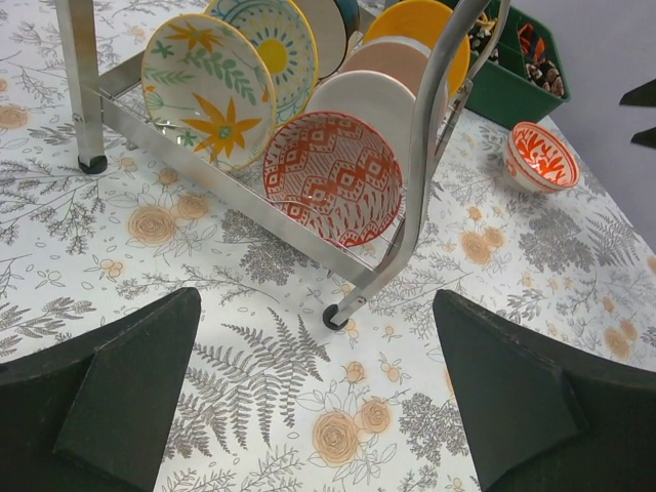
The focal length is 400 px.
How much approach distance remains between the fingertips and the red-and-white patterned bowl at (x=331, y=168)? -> 210 mm
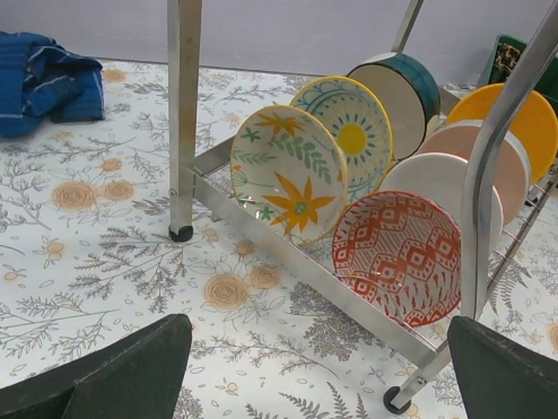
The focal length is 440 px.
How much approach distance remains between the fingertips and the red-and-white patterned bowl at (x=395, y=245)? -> 191 mm
